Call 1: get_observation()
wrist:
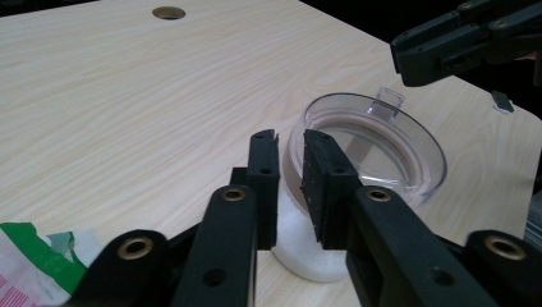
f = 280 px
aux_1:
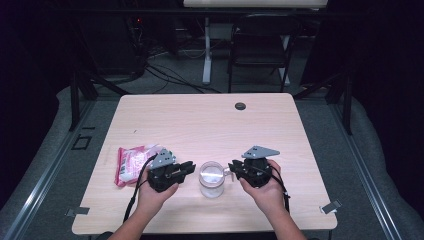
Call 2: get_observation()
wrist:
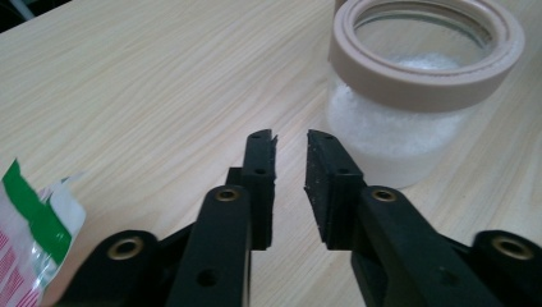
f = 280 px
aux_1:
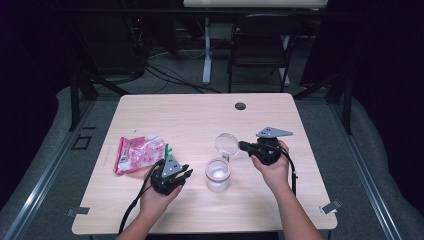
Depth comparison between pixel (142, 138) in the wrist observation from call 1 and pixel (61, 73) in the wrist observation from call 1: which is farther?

pixel (61, 73) in the wrist observation from call 1

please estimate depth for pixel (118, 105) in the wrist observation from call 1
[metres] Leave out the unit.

0.278

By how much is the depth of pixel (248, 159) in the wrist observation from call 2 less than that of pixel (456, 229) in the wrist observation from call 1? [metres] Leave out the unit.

0.152

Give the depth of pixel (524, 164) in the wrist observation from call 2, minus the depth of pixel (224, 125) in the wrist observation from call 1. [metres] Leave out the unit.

-0.099

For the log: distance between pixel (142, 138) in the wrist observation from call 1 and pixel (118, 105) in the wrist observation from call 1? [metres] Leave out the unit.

0.055

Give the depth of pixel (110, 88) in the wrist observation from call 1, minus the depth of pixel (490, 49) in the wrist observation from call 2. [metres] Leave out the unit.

0.171

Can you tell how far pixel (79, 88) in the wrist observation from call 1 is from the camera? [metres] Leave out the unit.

0.286

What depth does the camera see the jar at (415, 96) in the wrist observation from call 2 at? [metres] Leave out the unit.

0.111

